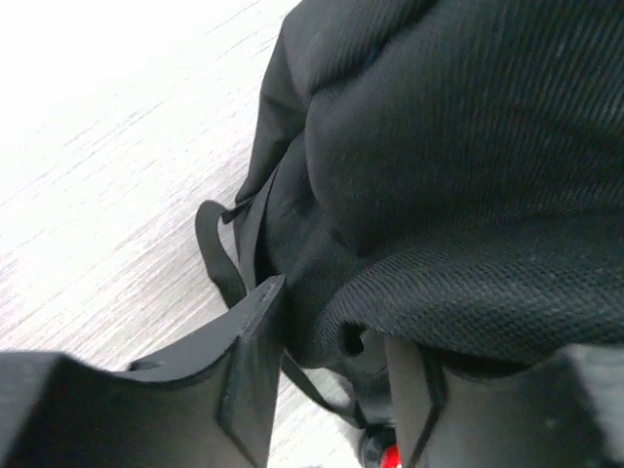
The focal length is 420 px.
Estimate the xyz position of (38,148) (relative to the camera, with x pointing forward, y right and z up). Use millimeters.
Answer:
(350, -218, 68)

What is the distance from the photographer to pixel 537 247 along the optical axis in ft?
0.27

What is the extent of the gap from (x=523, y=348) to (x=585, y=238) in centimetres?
2.6

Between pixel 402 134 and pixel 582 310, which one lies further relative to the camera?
pixel 402 134

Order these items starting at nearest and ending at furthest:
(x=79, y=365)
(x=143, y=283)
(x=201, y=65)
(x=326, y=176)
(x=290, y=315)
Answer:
(x=79, y=365) < (x=326, y=176) < (x=290, y=315) < (x=143, y=283) < (x=201, y=65)

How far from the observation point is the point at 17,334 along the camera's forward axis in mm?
316

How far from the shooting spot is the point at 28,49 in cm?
36.9

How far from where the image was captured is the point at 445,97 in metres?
0.09

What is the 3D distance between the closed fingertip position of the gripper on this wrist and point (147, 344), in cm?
22.4

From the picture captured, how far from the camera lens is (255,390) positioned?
0.340 feet

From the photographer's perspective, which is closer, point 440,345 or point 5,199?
point 440,345

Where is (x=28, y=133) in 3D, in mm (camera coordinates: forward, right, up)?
(352, -227, 81)

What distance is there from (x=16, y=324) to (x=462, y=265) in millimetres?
341

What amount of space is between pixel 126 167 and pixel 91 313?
11.8 cm

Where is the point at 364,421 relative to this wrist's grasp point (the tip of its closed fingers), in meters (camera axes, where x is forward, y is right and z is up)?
(0.164, 0.032, -0.122)

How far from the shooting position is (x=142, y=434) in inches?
2.09

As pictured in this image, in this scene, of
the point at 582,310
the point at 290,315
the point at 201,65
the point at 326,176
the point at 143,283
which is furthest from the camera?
the point at 201,65

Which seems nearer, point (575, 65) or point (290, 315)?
point (575, 65)

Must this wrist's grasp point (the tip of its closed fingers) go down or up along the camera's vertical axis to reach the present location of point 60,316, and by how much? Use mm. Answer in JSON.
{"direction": "down", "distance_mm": 42}

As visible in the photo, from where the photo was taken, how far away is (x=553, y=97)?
0.259 ft

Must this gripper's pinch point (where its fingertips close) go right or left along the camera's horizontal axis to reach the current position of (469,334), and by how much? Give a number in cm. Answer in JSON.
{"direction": "right", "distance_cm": 2.4}

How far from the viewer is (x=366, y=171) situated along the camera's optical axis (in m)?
0.11

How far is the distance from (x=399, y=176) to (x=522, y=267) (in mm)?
40

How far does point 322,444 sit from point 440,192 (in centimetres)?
26.9

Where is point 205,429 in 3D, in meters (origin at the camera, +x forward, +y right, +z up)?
(0.066, -0.016, -0.030)

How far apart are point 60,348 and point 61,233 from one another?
0.284ft

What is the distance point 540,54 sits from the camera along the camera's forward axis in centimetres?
7.7
